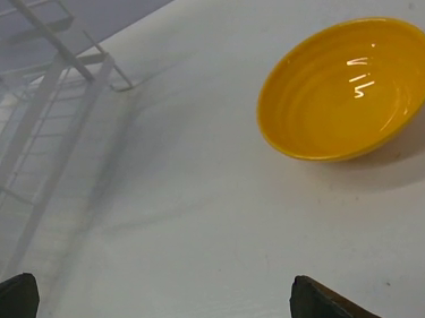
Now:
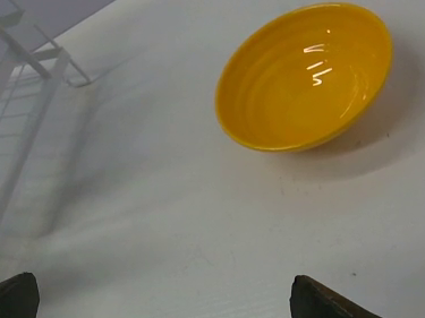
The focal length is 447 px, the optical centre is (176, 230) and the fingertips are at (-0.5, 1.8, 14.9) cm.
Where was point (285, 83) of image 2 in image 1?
[326, 94]
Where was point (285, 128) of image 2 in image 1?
[324, 138]
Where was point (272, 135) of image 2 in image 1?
[311, 144]
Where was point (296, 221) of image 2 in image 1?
[331, 229]
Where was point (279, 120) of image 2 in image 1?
[319, 130]
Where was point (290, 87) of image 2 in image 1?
[332, 98]
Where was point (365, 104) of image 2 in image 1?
[406, 118]
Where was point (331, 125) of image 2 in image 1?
[371, 137]
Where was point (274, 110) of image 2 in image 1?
[315, 120]
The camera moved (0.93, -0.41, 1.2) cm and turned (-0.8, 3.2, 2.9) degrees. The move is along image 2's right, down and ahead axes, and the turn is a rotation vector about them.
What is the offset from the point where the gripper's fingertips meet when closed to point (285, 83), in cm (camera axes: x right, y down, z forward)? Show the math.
Same point in image 1: (326, 94)
Lens distortion: small
Without the rotation = (326, 94) rotated by (0.8, -3.2, -2.9) degrees = (292, 83)
Shift in x = 292 - 285 = 7 px, too small to triangulate
Estimated depth: about 35.9 cm
Right of the camera: about 8.7 cm
Down from the camera: about -12.0 cm
Offset = (right, down, depth) - fingertips = (8.7, -12.0, 35.9) - (-0.5, 1.8, 14.9) = (9.2, -13.8, 21.0) cm
Would the fingertips close on that exact spot? no
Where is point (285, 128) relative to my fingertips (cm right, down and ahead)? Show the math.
Same point in image 1: (324, 138)
Lens distortion: small
Without the rotation = (324, 138) rotated by (0.8, -3.2, -2.9) degrees = (292, 126)
Shift in x = 292 - 285 = 7 px, too small to triangulate
Estimated depth: about 35.0 cm
Right of the camera = (x - centre x) * depth / focal length = (285 - 176) * 35.0 / 447 = 8.5 cm
Down from the camera = (y - centre y) * depth / focal length = (128 - 230) * 35.0 / 447 = -8.0 cm
Offset = (right, down, depth) - fingertips = (8.5, -8.0, 35.0) - (-0.5, 1.8, 14.9) = (9.0, -9.8, 20.1) cm
Would the fingertips close on that exact spot? no
